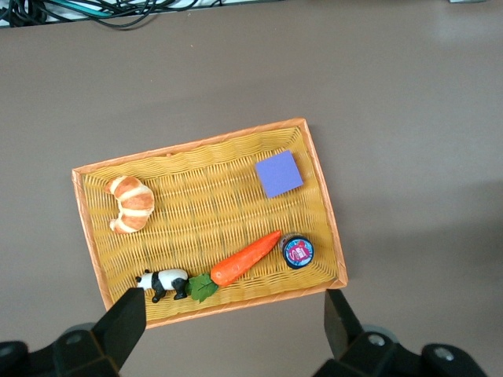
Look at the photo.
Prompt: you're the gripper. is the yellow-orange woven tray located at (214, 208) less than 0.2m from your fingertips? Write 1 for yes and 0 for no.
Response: 0

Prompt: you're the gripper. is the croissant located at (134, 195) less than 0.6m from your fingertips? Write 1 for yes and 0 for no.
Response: 1

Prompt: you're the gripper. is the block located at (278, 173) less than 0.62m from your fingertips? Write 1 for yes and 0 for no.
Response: 1

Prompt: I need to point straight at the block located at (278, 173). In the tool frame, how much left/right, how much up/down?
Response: right: 0.049m and up: 0.063m

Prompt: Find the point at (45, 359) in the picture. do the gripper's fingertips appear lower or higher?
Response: higher

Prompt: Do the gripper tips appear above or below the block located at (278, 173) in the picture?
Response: below

